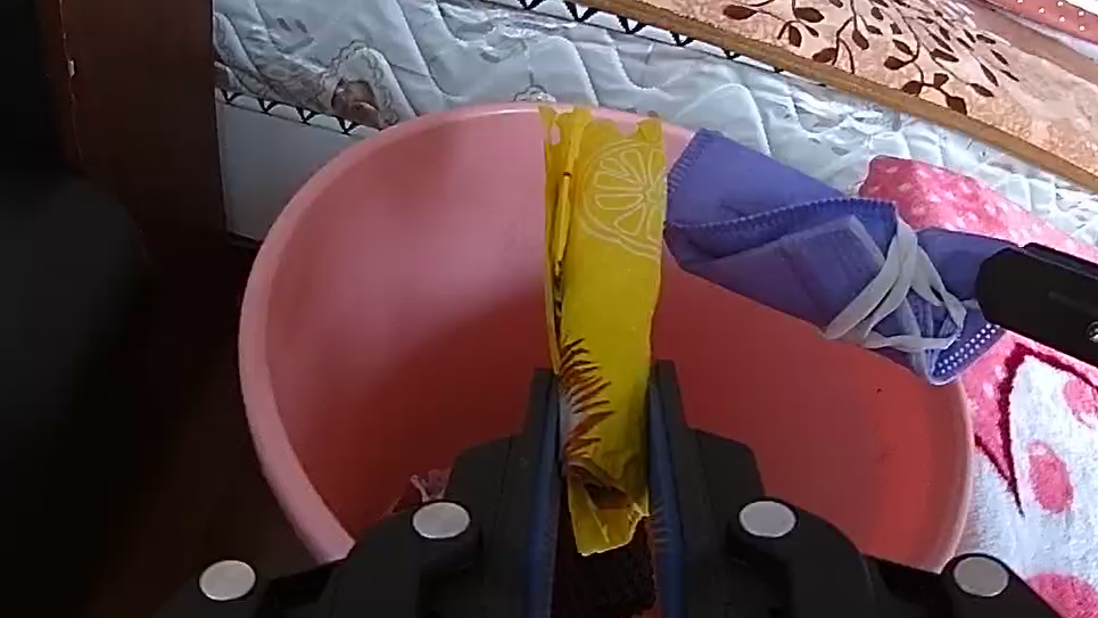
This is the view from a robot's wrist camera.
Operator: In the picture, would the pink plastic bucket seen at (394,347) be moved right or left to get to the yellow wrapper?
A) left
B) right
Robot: B
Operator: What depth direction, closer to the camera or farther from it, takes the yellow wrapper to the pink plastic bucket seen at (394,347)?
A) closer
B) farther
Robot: B
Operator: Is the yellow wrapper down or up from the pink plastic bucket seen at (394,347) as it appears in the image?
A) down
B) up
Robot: B
